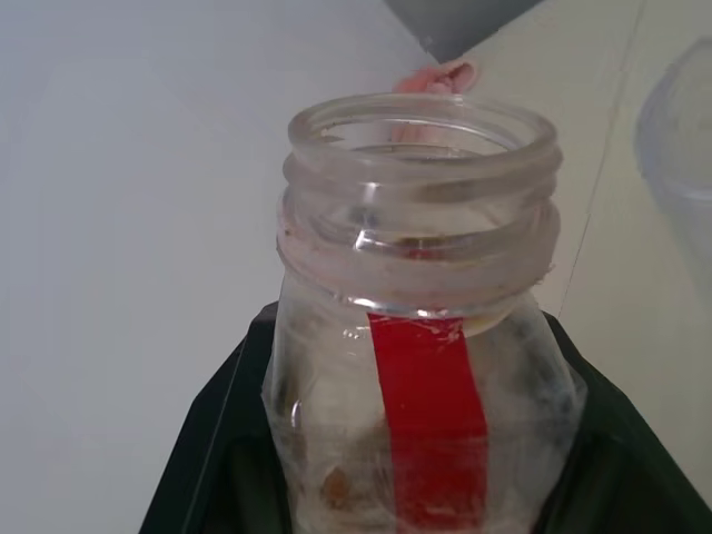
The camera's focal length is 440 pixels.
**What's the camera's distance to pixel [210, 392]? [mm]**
69 mm or so.

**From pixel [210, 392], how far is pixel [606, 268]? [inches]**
About 11.1 in, straight-line.

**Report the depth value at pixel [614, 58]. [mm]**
It's 391 mm away.

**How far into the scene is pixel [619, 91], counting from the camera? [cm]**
Close to 36.0 cm.

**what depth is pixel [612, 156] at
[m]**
0.323 m or so.

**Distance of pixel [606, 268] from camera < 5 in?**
No.

